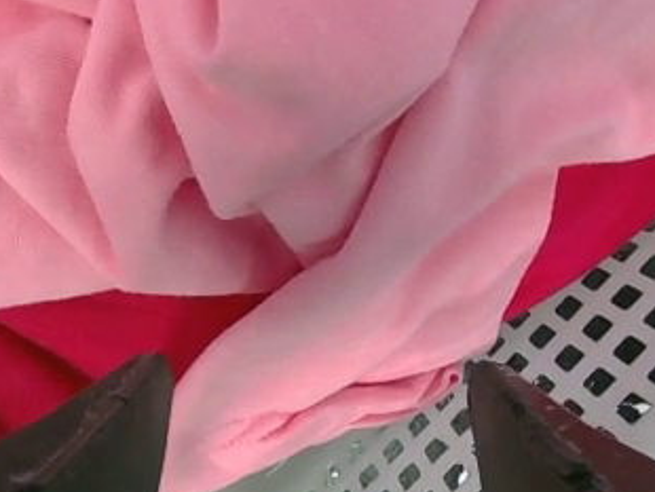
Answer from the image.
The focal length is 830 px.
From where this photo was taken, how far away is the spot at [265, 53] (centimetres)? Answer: 12.2 cm
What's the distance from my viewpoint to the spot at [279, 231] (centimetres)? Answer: 15.0 cm
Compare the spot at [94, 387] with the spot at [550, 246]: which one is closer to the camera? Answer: the spot at [94, 387]
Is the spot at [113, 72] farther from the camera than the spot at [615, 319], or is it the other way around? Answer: the spot at [615, 319]
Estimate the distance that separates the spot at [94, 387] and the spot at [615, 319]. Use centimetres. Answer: 13.0 cm
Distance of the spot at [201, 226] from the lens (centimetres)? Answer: 15.4 cm
